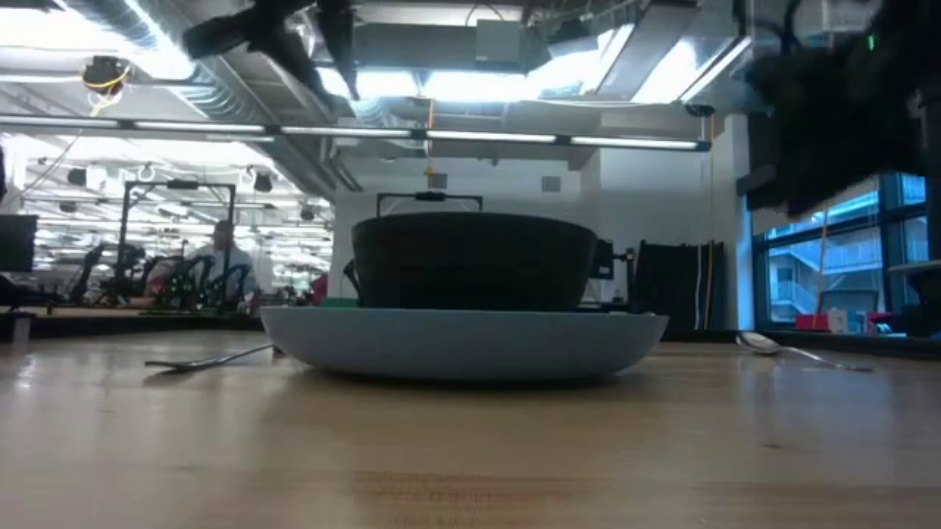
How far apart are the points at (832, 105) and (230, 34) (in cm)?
47.2
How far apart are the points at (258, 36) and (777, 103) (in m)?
0.463
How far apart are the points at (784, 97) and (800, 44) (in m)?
0.045
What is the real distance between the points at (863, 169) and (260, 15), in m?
0.492
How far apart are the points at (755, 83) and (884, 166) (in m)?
0.126
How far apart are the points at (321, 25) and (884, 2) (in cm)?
43.1
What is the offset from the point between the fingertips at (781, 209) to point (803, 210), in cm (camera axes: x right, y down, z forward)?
1.7, 0.2, -0.2
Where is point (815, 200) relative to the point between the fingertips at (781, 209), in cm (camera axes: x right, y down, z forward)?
2.2, -0.6, -1.1
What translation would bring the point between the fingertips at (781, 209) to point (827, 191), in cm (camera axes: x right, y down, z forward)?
2.8, -1.3, -1.6
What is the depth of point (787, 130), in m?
0.396
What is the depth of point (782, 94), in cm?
43.5
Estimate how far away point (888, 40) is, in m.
0.354
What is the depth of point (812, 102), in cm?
36.7
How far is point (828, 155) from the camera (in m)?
0.371
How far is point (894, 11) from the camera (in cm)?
35.5
